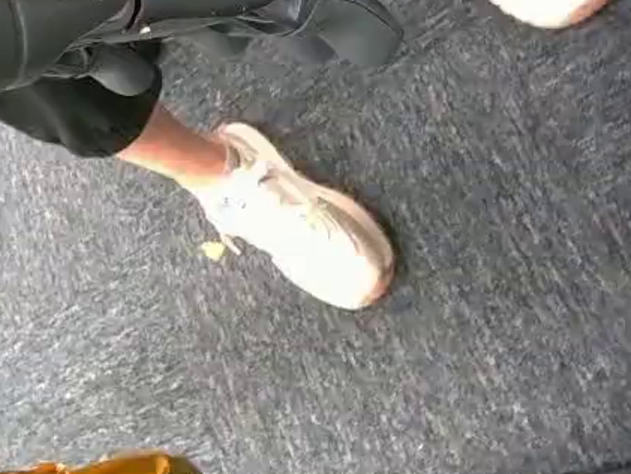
<question>Is pixel x=414, y=363 nearer to the point the photo was taken from than pixel x=615, y=231? Yes or no?</question>
<answer>no</answer>
<question>What is the distance between pixel x=619, y=167 and pixel x=520, y=237, measured point to point?</question>
<answer>9.3 cm</answer>
<question>Between pixel x=355, y=384 and pixel x=619, y=167, which is nearer the lens?</question>
<answer>pixel x=619, y=167</answer>
<question>For this image, determine the depth of pixel x=520, y=237.</question>
<answer>57.1 cm</answer>
<question>Give me the range from the camera to pixel x=601, y=273.</question>
<answer>54.1 cm</answer>
